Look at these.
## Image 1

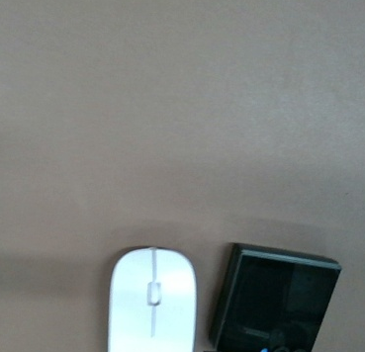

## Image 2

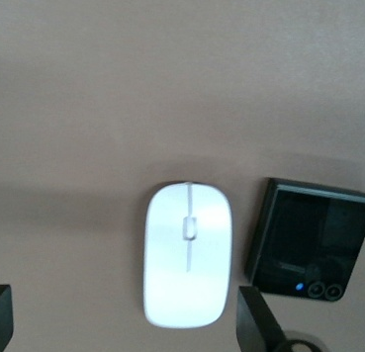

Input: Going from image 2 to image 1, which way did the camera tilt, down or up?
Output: up
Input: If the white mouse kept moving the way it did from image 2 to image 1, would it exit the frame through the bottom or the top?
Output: the bottom
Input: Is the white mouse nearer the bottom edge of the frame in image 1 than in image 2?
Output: yes
